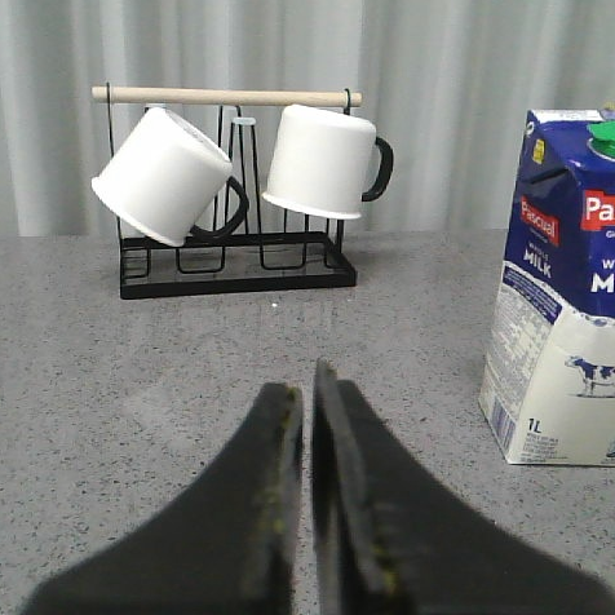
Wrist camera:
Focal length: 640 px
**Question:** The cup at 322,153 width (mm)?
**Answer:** Around 89 mm, I'd say.

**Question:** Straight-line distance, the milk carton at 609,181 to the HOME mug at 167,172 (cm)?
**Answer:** Roughly 33.3 cm in a straight line.

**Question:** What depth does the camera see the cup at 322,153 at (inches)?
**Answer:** Roughly 21.4 in.

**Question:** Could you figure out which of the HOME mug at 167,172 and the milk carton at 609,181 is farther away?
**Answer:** My answer is the HOME mug.

